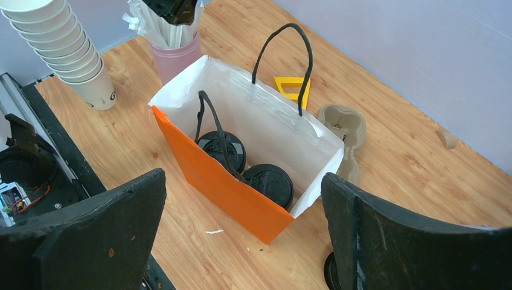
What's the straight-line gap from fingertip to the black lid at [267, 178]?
I'd put it at 10.7 inches.
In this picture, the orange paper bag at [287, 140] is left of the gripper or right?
Right.
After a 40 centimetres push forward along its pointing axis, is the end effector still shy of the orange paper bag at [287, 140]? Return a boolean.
False
